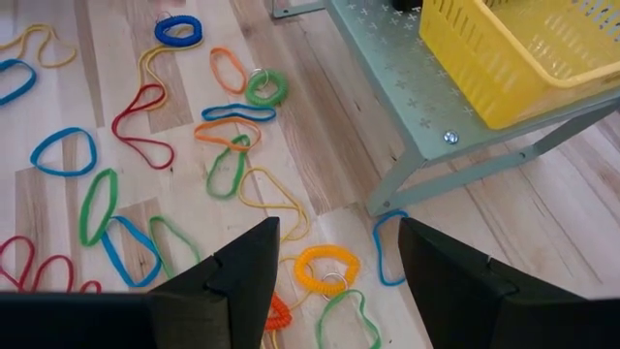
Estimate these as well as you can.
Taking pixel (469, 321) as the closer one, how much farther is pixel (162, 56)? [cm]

around 31.7cm

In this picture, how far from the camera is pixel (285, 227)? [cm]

around 30.1cm

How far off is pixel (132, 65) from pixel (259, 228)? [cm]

around 37.6cm

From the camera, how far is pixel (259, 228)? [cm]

around 9.4cm

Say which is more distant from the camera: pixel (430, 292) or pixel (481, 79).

pixel (481, 79)

